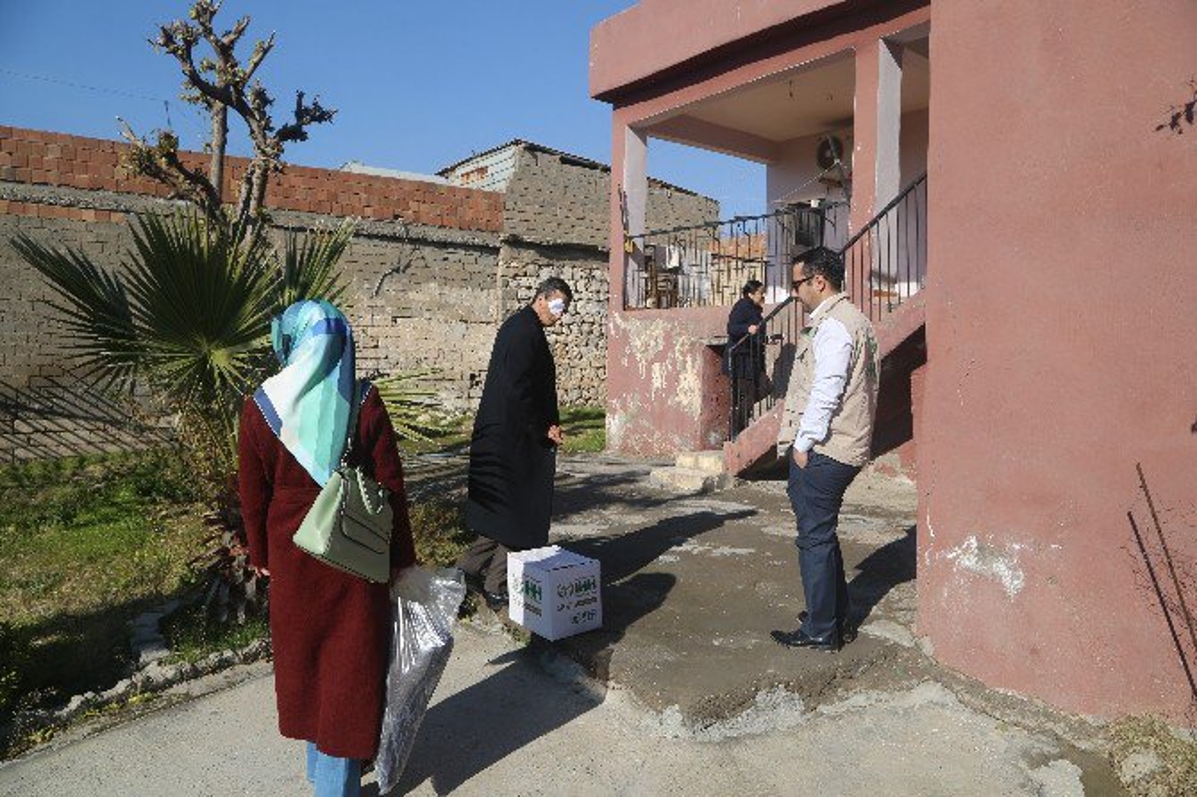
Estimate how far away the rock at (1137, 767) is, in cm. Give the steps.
Edges: (1117, 773), (1162, 761)
Real size ≈ 16.0 cm
Size in the image = √((1162 - 1117)² + (773 - 761)²) = 47 px
Focal length ≈ 790 px
Depth = focal length × real size / size in the image = 790 × 16.0 / 47 = 268.9 cm
